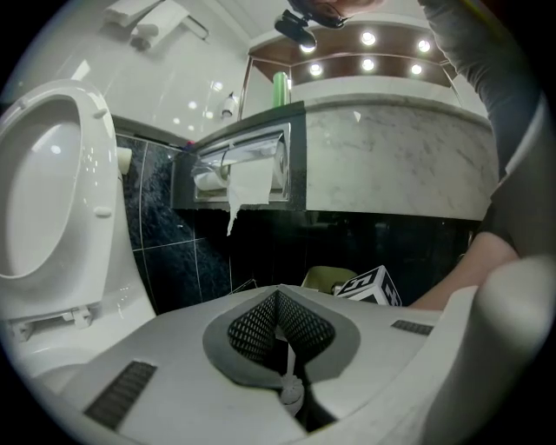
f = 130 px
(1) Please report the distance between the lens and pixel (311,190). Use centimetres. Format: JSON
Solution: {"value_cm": 21.9}
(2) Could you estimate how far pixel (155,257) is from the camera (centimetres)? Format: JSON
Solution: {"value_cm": 39.4}
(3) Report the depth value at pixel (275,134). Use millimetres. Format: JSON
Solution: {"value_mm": 244}
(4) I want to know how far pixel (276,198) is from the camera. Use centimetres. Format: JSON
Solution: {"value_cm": 24.8}
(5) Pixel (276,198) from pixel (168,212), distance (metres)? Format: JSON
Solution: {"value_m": 0.474}
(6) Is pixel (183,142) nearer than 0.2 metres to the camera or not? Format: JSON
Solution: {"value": false}
